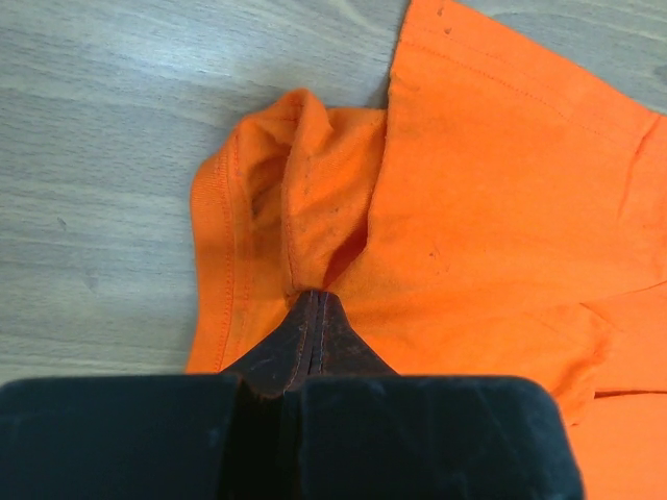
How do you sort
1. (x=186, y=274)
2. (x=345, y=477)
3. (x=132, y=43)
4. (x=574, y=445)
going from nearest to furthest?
(x=345, y=477) < (x=132, y=43) < (x=186, y=274) < (x=574, y=445)

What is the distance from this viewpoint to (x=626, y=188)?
0.199 meters

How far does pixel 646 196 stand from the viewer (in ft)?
0.667

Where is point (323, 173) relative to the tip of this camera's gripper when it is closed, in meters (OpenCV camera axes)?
(0.001, -0.047, 0.002)

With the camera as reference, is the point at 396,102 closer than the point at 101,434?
No

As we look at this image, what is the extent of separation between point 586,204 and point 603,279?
1.56 inches

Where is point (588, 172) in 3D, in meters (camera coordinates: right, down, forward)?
(0.120, -0.040, 0.192)

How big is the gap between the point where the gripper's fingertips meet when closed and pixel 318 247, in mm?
20

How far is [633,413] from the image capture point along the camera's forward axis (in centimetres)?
26.4

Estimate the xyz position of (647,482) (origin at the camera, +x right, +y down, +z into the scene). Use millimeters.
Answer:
(225, 164, 293)

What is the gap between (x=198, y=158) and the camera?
0.163 metres

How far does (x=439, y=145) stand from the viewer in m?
0.167

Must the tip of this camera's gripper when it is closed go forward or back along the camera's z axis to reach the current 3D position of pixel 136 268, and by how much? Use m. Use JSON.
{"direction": "forward", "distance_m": 0.023}

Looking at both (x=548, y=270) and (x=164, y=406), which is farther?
(x=548, y=270)

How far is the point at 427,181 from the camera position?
0.544 feet

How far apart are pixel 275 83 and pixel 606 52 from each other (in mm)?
149

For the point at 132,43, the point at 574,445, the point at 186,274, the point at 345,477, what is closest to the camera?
the point at 345,477

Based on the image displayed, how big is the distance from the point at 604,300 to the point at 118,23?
0.870ft

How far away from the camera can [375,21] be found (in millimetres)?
159

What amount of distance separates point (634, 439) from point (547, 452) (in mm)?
326

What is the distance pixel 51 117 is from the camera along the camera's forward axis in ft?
0.487

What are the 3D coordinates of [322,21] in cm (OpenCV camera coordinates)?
(-0.5, -9.0, 15.5)

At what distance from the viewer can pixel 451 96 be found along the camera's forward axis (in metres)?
0.170

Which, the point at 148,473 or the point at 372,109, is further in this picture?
the point at 372,109

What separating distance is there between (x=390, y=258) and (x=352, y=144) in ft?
0.153

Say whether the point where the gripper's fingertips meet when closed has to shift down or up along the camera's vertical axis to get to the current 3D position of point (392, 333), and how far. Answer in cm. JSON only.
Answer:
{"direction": "down", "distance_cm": 2.1}
